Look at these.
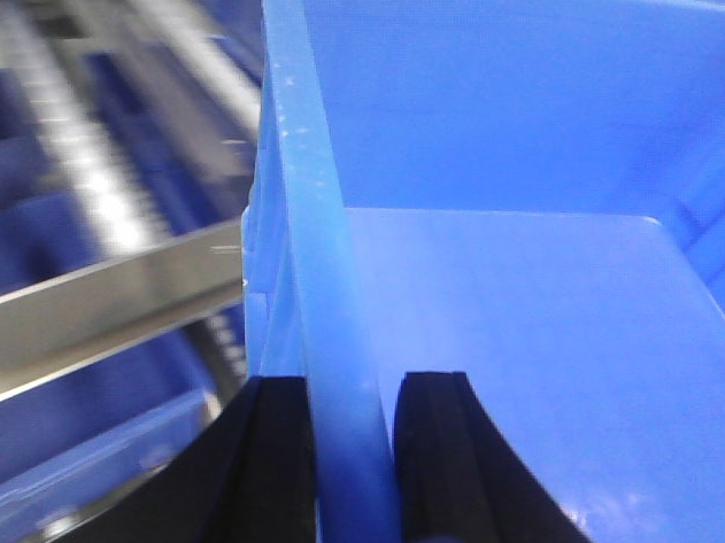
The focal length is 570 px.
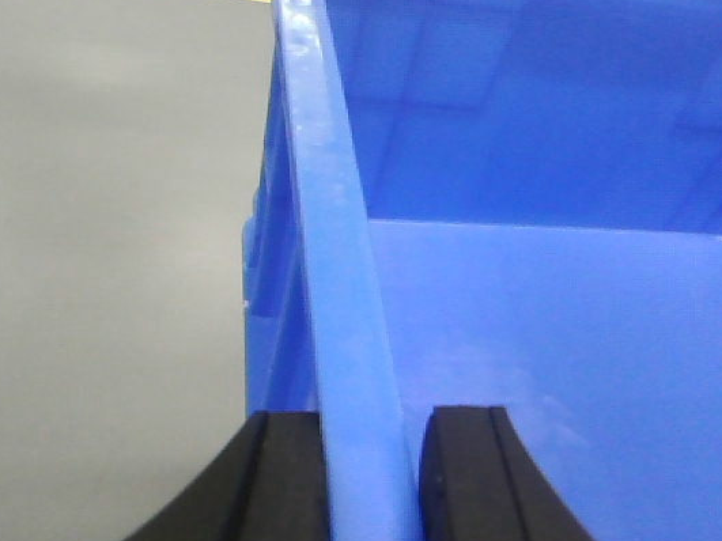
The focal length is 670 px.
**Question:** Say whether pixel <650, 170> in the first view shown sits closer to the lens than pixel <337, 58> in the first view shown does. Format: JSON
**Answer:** {"answer": false}

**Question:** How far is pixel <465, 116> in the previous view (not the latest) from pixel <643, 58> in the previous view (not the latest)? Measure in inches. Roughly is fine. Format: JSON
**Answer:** {"answer_in": 4}

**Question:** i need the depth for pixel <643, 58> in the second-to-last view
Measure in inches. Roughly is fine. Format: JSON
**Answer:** {"answer_in": 12}

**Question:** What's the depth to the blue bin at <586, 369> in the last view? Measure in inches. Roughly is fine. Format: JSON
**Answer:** {"answer_in": 14}

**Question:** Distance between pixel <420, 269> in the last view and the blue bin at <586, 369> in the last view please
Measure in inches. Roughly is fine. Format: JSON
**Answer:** {"answer_in": 4}

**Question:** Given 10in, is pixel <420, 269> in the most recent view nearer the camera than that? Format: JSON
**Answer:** {"answer": false}

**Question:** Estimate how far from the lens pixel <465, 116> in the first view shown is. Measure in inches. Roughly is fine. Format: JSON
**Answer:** {"answer_in": 12}

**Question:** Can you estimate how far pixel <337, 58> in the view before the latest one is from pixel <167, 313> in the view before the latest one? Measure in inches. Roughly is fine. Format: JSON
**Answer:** {"answer_in": 10}

